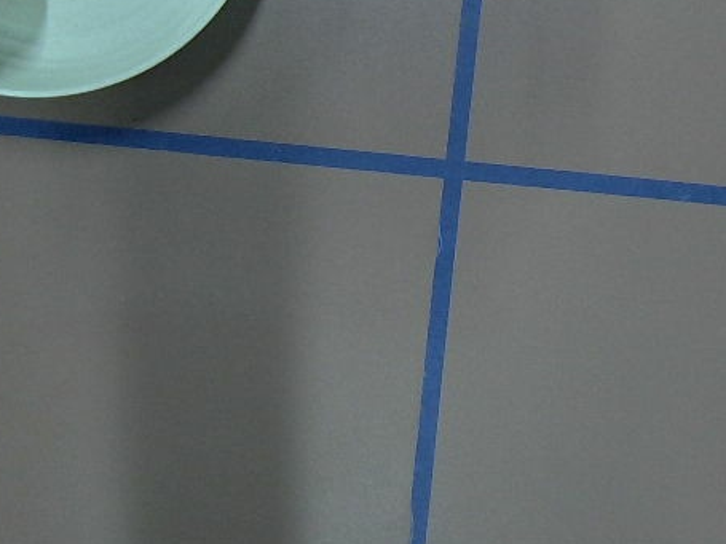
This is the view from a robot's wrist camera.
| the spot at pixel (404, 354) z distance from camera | 41 cm |
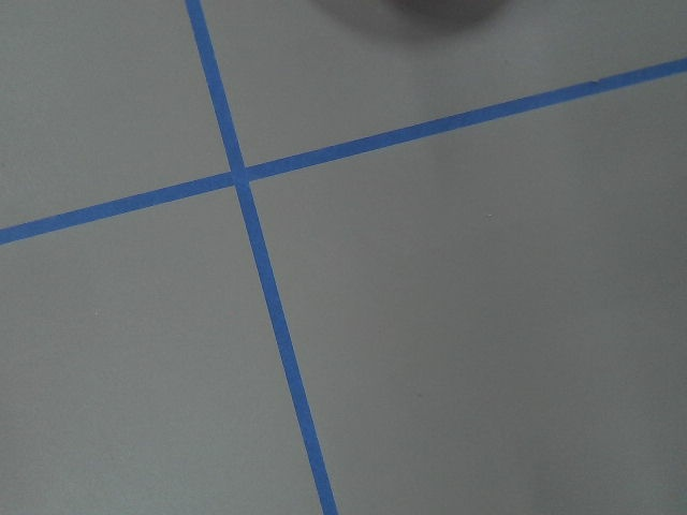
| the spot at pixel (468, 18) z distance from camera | 37 cm |
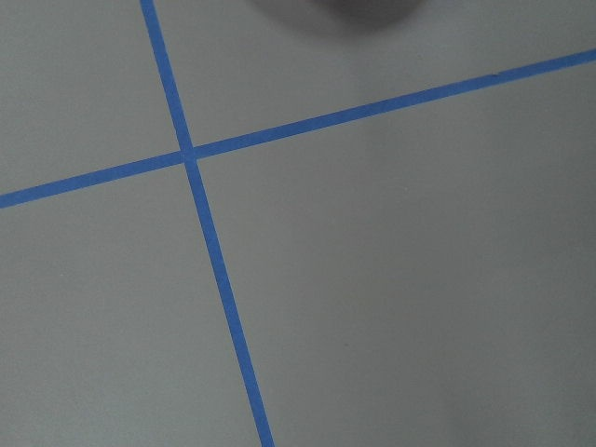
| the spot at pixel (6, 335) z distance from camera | 35 cm |
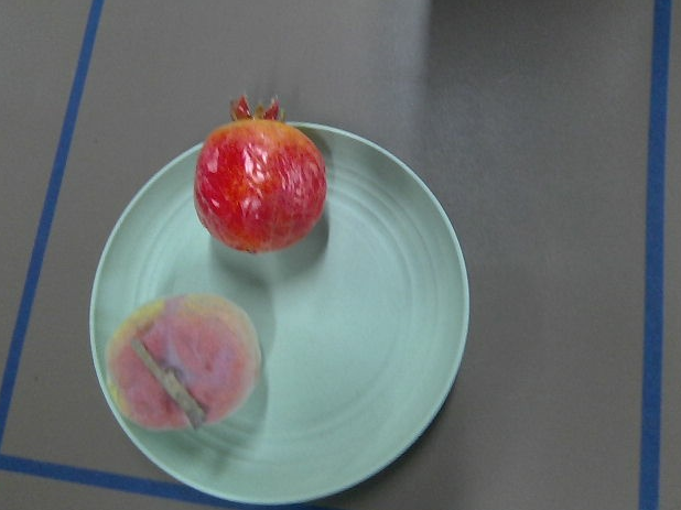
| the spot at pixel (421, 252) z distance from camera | 31 cm |
